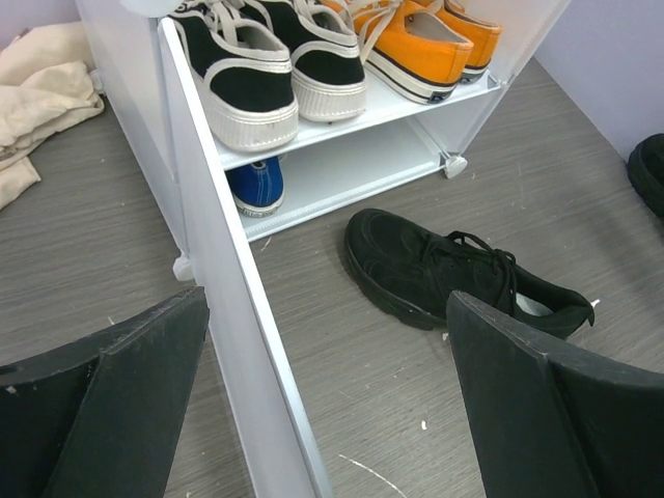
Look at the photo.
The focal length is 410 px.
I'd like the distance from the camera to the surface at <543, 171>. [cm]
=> about 66.4 cm
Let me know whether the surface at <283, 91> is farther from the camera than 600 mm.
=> no
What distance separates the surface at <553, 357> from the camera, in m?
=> about 0.084 m
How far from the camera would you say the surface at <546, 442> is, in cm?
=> about 8.2 cm
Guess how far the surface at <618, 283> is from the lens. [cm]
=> about 58.1 cm
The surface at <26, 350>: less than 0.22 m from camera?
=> no
